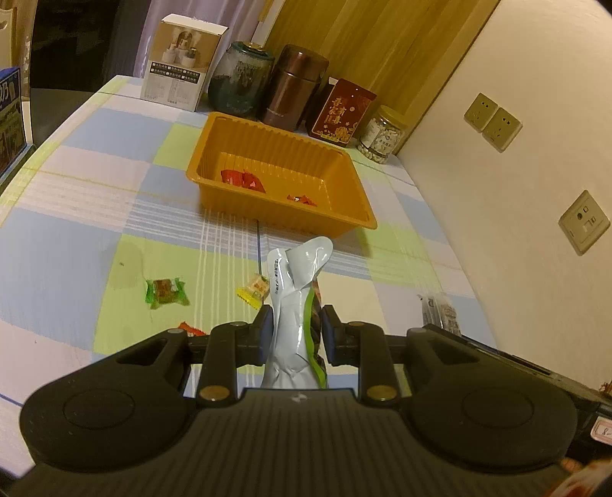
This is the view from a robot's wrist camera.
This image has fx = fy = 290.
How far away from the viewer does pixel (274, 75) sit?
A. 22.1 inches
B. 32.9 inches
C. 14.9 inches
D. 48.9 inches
A. 22.1 inches
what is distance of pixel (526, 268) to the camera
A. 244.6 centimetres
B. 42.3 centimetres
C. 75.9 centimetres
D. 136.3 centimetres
B. 42.3 centimetres
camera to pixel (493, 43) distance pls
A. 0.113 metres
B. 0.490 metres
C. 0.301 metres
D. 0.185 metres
B. 0.490 metres
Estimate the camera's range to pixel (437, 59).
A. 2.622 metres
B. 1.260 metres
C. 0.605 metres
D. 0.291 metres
C. 0.605 metres
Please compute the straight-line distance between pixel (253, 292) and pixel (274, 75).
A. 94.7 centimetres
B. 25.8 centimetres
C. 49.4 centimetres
C. 49.4 centimetres
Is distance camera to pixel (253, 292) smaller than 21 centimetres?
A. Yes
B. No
B. No
